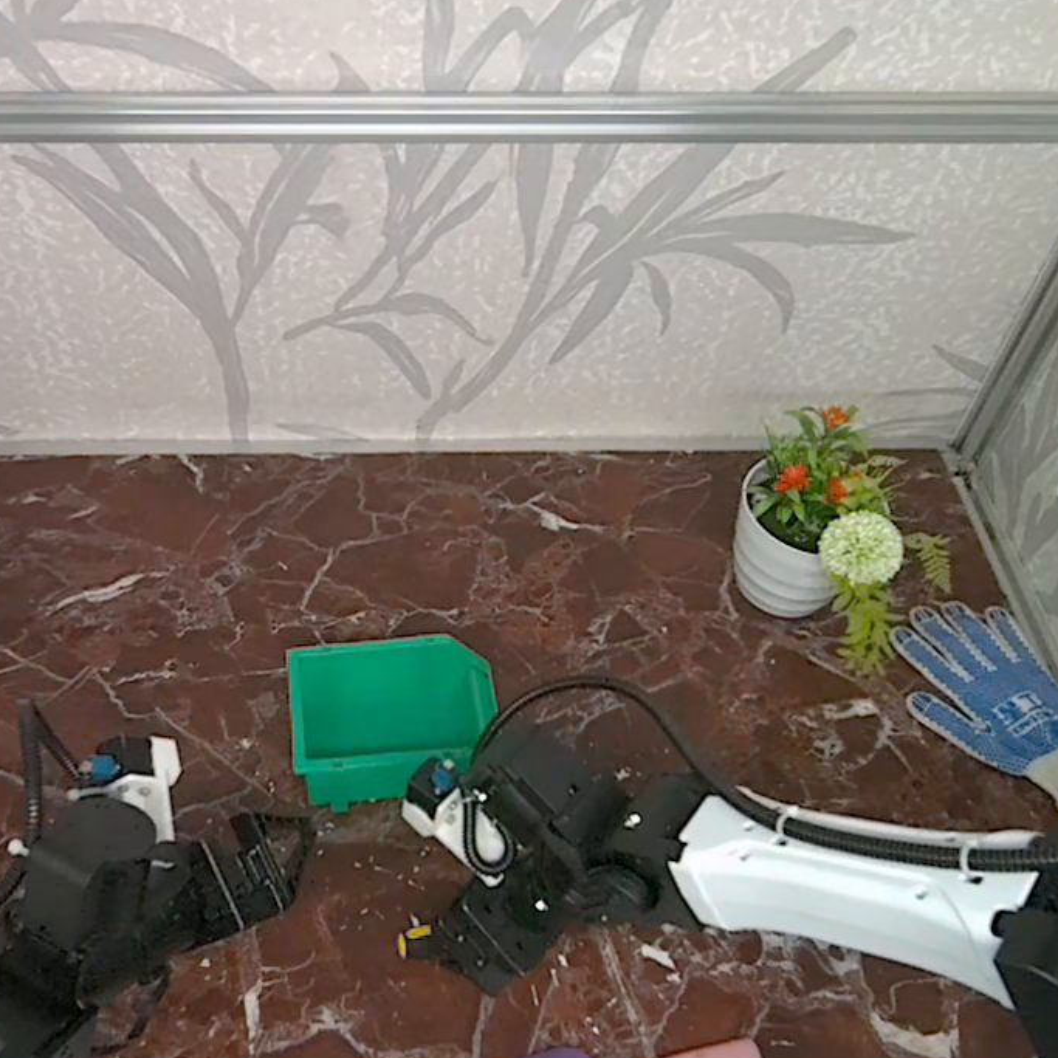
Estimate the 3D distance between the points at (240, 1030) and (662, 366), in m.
0.772
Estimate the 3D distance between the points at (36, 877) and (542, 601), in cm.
61.4
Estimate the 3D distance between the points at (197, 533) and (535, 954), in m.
0.573
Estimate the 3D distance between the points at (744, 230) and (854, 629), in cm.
38.8
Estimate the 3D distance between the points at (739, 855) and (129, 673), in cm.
62.9
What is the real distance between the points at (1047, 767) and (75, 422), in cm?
100.9
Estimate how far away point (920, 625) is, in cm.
108.5
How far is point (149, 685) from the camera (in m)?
1.052
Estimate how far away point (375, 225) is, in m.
1.070
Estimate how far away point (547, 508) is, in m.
1.186
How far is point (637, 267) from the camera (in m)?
1.114
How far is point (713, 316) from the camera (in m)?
1.163
